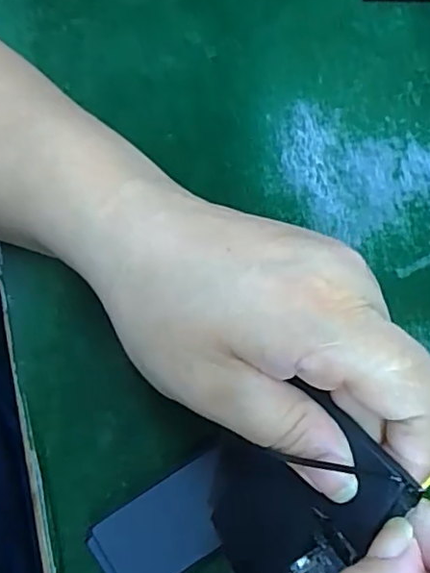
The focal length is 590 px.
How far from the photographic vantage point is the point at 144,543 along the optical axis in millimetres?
233

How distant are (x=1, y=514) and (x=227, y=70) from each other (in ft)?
0.885

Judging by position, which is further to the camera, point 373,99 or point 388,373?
point 373,99

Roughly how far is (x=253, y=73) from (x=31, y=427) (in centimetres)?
20.8

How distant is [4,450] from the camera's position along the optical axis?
1.084 ft

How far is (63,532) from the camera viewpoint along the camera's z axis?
0.808 feet

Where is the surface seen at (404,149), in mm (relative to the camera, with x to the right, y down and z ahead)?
(93, -66, 305)

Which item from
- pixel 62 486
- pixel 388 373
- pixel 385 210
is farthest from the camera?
pixel 385 210

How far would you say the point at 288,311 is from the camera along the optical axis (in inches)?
5.82

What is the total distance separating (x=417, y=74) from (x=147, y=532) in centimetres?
25.9

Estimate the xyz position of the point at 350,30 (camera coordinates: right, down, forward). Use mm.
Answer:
(69, -130, 323)

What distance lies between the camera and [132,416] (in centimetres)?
26.0

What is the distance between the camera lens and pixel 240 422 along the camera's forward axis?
0.535ft

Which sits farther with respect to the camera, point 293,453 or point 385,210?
point 385,210

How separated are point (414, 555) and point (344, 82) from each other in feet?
0.796

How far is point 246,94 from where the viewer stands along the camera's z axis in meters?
0.313

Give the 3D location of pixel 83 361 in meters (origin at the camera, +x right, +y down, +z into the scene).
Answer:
(-0.061, 0.035, 0.268)

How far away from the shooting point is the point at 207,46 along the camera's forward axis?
318mm

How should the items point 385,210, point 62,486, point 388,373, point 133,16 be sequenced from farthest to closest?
point 133,16 → point 385,210 → point 62,486 → point 388,373

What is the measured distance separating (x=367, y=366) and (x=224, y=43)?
227 mm

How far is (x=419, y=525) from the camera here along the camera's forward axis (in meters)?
0.149

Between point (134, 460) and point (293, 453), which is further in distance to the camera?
point (134, 460)

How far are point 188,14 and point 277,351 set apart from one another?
236 mm
